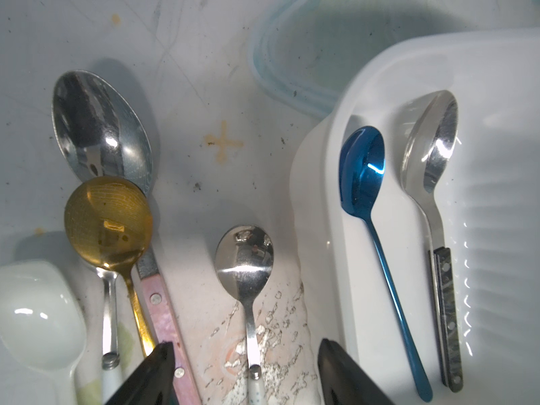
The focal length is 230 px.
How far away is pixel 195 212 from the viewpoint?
13.5 centimetres

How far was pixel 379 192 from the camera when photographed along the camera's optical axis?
16.9 cm

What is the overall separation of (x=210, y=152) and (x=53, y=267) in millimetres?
98

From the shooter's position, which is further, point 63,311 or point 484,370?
point 484,370

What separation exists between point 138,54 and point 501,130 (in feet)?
0.77

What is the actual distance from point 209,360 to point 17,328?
0.10 meters

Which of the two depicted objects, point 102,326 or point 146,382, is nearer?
point 146,382

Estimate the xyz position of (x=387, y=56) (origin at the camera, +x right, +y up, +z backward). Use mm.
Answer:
(44, 51, -93)

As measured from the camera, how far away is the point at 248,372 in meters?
0.14

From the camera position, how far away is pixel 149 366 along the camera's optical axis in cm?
7.1

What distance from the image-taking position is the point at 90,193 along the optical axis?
0.10 meters

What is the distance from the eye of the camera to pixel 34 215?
110mm

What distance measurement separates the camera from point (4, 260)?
0.11 metres

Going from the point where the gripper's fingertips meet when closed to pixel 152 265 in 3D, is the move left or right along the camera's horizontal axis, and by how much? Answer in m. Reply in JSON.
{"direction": "left", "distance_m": 0.057}

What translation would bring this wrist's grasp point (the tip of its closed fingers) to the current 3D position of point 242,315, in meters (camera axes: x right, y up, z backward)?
(-0.009, -0.016, -0.054)

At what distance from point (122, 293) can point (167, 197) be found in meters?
0.06

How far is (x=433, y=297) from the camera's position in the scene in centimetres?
18.7

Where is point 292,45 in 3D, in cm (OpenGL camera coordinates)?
(1.3, 9.2, -14.8)

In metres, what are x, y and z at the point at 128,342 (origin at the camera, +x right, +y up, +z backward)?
(-0.085, -0.078, -0.125)

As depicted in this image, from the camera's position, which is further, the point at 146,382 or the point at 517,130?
the point at 517,130

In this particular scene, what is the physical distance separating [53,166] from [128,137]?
0.05m

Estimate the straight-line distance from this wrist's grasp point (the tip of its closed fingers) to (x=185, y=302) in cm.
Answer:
6.1

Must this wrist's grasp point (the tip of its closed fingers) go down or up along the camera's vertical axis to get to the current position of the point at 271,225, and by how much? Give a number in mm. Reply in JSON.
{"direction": "up", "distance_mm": 39}

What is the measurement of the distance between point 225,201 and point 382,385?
0.18m

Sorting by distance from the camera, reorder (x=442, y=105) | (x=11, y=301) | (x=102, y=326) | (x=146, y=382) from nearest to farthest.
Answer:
(x=146, y=382) < (x=11, y=301) < (x=102, y=326) < (x=442, y=105)

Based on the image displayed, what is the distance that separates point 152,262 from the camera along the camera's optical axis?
0.12 meters

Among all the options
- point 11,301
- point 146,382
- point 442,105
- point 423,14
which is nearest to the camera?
point 146,382
